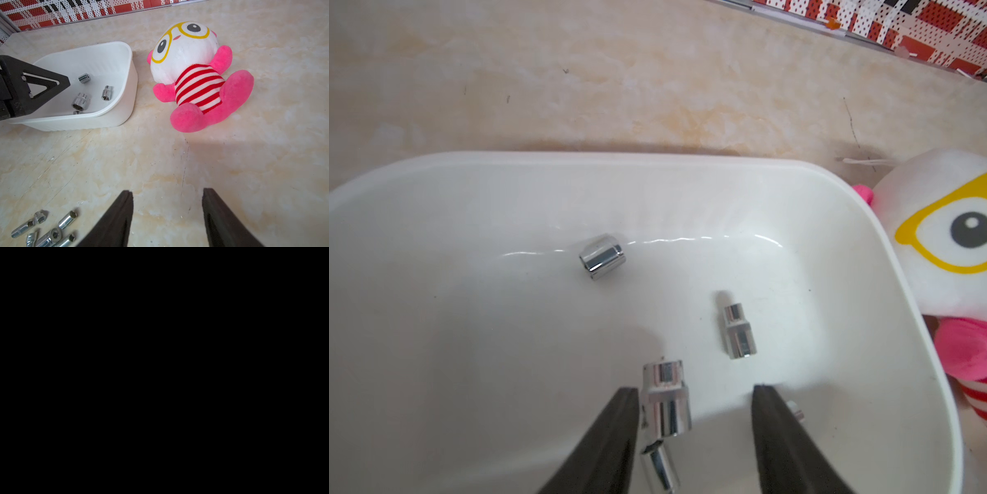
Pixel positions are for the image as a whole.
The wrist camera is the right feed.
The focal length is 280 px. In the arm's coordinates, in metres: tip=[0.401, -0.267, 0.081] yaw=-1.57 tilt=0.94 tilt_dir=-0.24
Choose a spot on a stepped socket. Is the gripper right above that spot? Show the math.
Stepped socket: pixel (739, 332)
Spot straight below the gripper: (657, 393)
Gap right in the picture ≈ 0.046 m
Gap up in the picture ≈ 0.031 m
Picture right, in the arm's axes = (cos(yaw), sin(yaw)) = (cos(-1.57), sin(-1.57)) = (0.001, -1.000)
Picture up, in the arm's axes = (-sin(yaw), cos(yaw)) = (1.000, 0.001)
Move = gap right · picture right + gap up · picture up = 0.046 · (0.001, -1.000) + 0.031 · (1.000, 0.001) = (0.031, -0.046) m
Target = tip + move = (0.401, -0.267) + (0.031, -0.046) = (0.432, -0.313) m
Length of the move = √(0.031² + (-0.046)²) = 0.055 m
Lined up (within 0.02 m)? 0.055 ≥ 0.02, so no
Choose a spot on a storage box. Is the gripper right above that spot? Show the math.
Storage box: pixel (509, 193)
Spot straight below the gripper: (657, 393)
Gap right in the picture ≈ -0.078 m
Gap up in the picture ≈ 0.076 m
Picture right, in the arm's axes = (cos(yaw), sin(yaw)) = (cos(-1.57), sin(-1.57)) = (0.001, -1.000)
Picture up, in the arm's axes = (-sin(yaw), cos(yaw)) = (1.000, 0.001)
Move = gap right · picture right + gap up · picture up = -0.078 · (0.001, -1.000) + 0.076 · (1.000, 0.001) = (0.076, 0.078) m
Target = tip + move = (0.401, -0.267) + (0.076, 0.078) = (0.477, -0.189) m
Length of the move = √(0.076² + 0.078²) = 0.109 m
Lined up (within 0.02 m)? 0.109 ≥ 0.02, so no
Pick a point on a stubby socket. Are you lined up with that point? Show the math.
Stubby socket: pixel (601, 256)
Spot straight below the gripper: (657, 393)
Gap right in the picture ≈ -0.038 m
Gap up in the picture ≈ 0.065 m
Picture right, in the arm's axes = (cos(yaw), sin(yaw)) = (cos(-1.57), sin(-1.57)) = (0.001, -1.000)
Picture up, in the arm's axes = (-sin(yaw), cos(yaw)) = (1.000, 0.001)
Move = gap right · picture right + gap up · picture up = -0.038 · (0.001, -1.000) + 0.065 · (1.000, 0.001) = (0.065, 0.038) m
Target = tip + move = (0.401, -0.267) + (0.065, 0.038) = (0.466, -0.229) m
Length of the move = √(0.065² + 0.038²) = 0.075 m
Lined up (within 0.02 m)? 0.075 ≥ 0.02, so no
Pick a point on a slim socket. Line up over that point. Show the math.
Slim socket: pixel (659, 466)
Spot straight below the gripper: (657, 393)
Gap right in the picture ≈ 0.002 m
Gap up in the picture ≈ -0.030 m
Picture right, in the arm's axes = (cos(yaw), sin(yaw)) = (cos(-1.57), sin(-1.57)) = (0.001, -1.000)
Picture up, in the arm's axes = (-sin(yaw), cos(yaw)) = (1.000, 0.001)
Move = gap right · picture right + gap up · picture up = 0.002 · (0.001, -1.000) + (-0.030) · (1.000, 0.001) = (-0.030, -0.002) m
Target = tip + move = (0.401, -0.267) + (-0.030, -0.002) = (0.371, -0.269) m
Length of the move = √((-0.030)² + (-0.002)²) = 0.030 m
Lined up before moving (within 0.02 m)? 0.030 ≥ 0.02, so no
